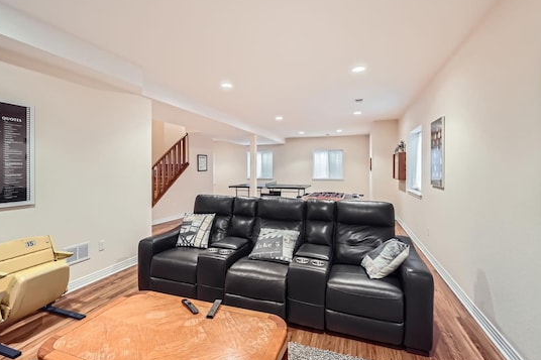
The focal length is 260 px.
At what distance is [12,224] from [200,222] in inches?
68.2

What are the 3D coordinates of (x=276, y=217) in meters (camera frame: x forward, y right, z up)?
(3.01, 0.06, -0.42)

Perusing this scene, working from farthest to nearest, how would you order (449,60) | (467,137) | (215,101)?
(215,101), (449,60), (467,137)

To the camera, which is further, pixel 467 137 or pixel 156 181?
pixel 156 181

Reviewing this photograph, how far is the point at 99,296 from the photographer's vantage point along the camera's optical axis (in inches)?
109

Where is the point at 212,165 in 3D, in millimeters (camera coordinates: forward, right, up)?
(8671, -1958, 477)

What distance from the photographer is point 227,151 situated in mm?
11026

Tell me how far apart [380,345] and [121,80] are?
12.0ft

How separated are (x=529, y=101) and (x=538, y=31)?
41 centimetres

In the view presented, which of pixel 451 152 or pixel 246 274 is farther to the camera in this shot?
pixel 451 152

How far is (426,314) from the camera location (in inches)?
77.1

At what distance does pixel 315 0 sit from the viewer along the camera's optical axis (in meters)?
2.00

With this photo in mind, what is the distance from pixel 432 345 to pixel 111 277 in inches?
135

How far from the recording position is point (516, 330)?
6.02ft

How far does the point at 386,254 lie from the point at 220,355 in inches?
61.7

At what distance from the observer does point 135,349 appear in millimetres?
1392

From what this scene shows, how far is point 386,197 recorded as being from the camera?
7182 millimetres

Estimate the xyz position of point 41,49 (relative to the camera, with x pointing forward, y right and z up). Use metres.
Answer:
(2.21, -2.02, 1.15)

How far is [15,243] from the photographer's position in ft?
7.11

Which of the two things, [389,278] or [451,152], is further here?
[451,152]

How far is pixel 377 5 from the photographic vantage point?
208cm

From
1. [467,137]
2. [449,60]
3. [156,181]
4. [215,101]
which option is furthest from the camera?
[156,181]

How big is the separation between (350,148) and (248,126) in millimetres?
4457
